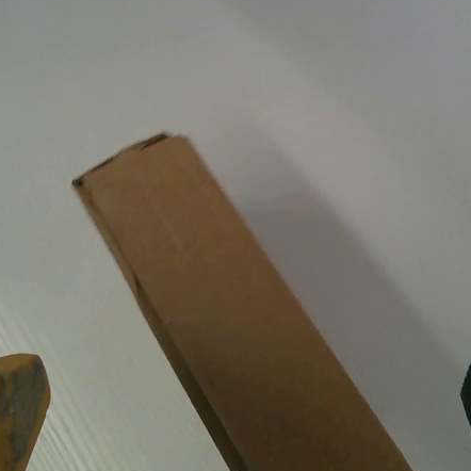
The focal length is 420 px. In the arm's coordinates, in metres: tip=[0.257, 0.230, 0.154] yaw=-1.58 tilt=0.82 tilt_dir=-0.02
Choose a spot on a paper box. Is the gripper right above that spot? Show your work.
Paper box: pixel (229, 318)
Where the gripper would land: (255, 380)
Offset right in the image ≈ -0.008 m
Offset up in the image ≈ 0.018 m
Image right, in the arm's axes = (cos(yaw), sin(yaw)) = (cos(-1.58), sin(-1.58)) = (-0.009, -1.000)
Image up, in the arm's axes = (-sin(yaw), cos(yaw)) = (1.000, -0.009)
Move = offset right * image right + offset up * image up = -0.008 * (-0.009, -1.000) + 0.018 * (1.000, -0.009) = (0.018, 0.008) m
New position = tip + move = (0.257, 0.230) + (0.018, 0.008) = (0.275, 0.238) m
Length of the move = sqrt(0.018^2 + 0.008^2) = 0.01970 m
Lined up (within 0.02 m)? 0.01970 < 0.02, so yes
